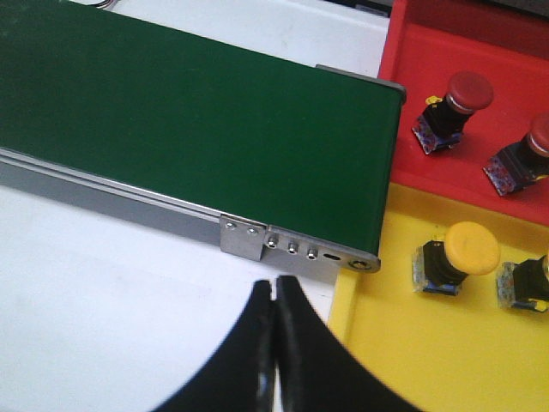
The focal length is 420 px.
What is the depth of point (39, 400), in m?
0.288
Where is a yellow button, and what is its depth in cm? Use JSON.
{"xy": [472, 248], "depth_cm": 28.5}
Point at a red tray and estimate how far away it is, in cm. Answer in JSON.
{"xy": [437, 38], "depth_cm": 47.9}
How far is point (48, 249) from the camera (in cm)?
33.6
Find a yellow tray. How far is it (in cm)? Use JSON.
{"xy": [460, 352], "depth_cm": 32.4}
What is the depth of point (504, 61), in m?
0.471
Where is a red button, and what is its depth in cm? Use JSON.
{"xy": [469, 89], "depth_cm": 34.4}
